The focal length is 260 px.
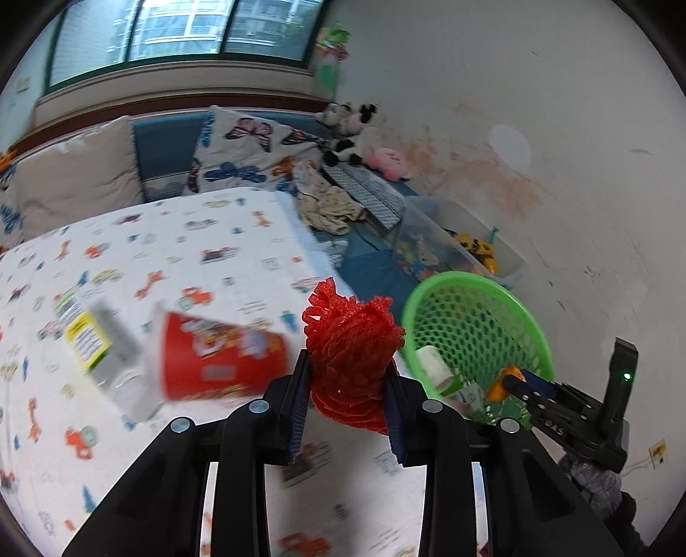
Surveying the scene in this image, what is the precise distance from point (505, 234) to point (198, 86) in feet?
6.155

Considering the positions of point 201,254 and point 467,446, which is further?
point 201,254

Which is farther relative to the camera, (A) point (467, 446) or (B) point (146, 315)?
(B) point (146, 315)

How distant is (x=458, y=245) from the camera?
705 mm

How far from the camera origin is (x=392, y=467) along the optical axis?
0.209 m

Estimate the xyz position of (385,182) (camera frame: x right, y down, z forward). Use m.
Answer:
(0.183, -0.462, 1.045)

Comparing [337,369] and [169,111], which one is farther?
[169,111]

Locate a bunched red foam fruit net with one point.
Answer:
(352, 343)

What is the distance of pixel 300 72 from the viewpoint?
1.400 metres

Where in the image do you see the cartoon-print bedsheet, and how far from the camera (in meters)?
(129, 240), 0.305 meters

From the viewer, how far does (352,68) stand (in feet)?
3.754

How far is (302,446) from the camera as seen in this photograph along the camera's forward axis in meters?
0.205

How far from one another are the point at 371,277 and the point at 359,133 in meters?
0.750

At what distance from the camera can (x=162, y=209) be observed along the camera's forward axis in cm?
37.7

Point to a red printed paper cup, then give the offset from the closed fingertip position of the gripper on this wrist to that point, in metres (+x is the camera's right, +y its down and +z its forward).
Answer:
(223, 360), offset (-0.088, 0.016, 0.046)

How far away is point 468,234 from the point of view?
3.101ft

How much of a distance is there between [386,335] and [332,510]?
181 mm

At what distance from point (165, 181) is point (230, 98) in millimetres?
589

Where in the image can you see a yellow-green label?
[99,347]

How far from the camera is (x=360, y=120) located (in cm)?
107.0

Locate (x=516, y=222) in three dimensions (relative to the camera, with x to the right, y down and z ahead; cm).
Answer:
(63.7, -25.5, 79.0)
